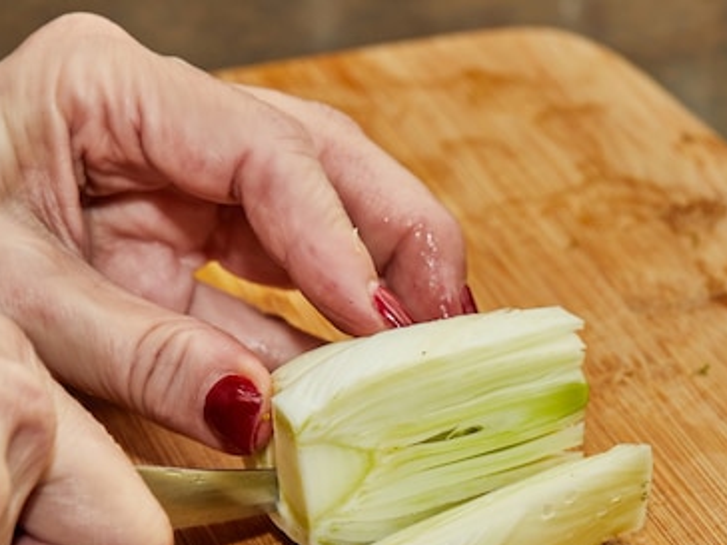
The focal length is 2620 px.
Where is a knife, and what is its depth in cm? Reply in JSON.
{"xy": [210, 494], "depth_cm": 56.2}
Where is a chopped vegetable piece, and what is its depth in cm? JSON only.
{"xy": [498, 542], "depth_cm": 54.7}
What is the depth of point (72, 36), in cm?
59.6
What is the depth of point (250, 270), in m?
0.639
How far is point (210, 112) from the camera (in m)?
0.588
